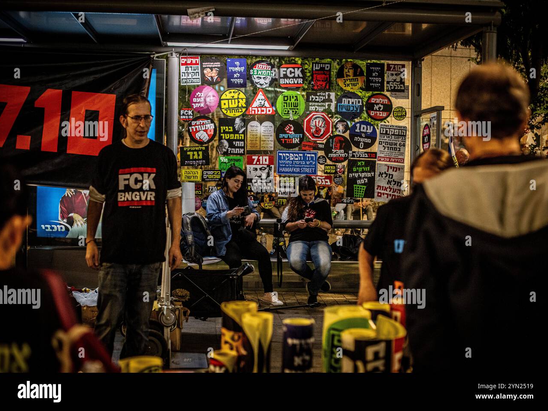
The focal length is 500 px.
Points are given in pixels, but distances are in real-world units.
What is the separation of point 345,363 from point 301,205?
568cm

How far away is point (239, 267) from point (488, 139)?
195 inches

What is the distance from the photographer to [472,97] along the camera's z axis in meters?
1.74

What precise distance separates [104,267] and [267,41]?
13.1 feet

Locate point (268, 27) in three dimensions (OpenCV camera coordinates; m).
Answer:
(-0.06, -2.22, 6.22)

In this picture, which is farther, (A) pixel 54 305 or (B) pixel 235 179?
(B) pixel 235 179

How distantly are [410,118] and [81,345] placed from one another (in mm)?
6646

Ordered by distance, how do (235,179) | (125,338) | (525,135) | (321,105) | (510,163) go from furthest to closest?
1. (525,135)
2. (321,105)
3. (235,179)
4. (125,338)
5. (510,163)

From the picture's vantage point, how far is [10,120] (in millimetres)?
4648

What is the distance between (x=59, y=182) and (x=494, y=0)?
453 centimetres

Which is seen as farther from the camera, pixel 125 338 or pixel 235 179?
pixel 235 179

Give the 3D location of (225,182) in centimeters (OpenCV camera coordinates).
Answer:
(-70, -33, 716)

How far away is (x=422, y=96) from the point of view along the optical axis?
32.1 feet

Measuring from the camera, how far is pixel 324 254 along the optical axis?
7.24 metres

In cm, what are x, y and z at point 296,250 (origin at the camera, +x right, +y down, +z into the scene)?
(33, 66, 728)

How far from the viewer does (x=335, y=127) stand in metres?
8.40

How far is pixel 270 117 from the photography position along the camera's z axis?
8.30 metres

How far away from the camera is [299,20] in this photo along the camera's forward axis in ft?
19.3

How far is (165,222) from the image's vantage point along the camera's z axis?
4159 millimetres

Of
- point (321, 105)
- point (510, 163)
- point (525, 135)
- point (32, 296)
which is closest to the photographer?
point (32, 296)

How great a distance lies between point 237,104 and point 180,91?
37.3 inches

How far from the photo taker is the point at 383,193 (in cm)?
837

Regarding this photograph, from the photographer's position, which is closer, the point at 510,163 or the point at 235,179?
the point at 510,163
